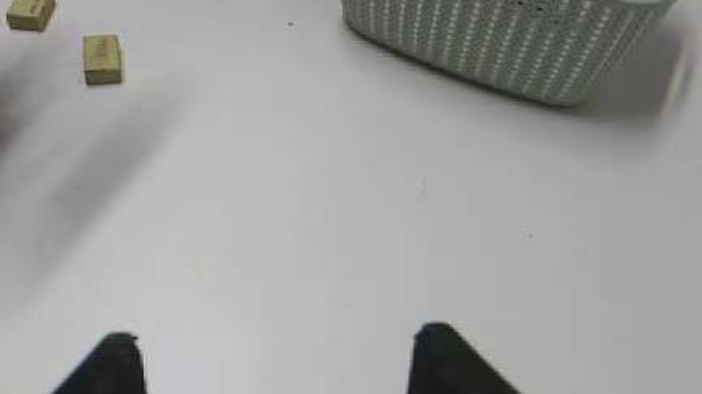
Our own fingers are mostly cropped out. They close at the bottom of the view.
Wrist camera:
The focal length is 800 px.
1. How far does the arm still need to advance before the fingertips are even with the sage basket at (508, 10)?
~13.7 in.
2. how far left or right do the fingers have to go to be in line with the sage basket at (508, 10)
Right by 5.2 in.
